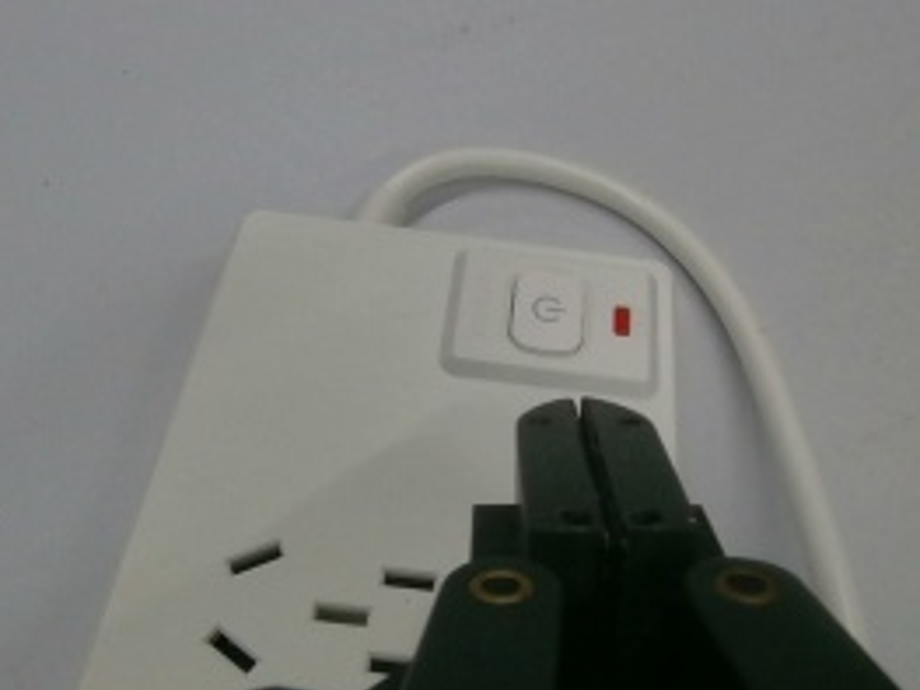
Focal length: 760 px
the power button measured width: 13 mm
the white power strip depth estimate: 136 mm
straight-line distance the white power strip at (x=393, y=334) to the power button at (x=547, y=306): 29 mm
